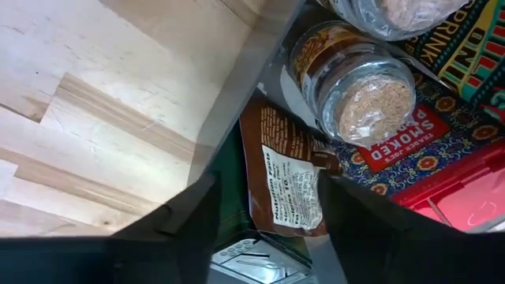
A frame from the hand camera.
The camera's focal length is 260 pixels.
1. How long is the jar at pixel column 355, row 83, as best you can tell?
0.062 m
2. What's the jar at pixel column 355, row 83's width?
0.038 m
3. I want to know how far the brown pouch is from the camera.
0.146 m
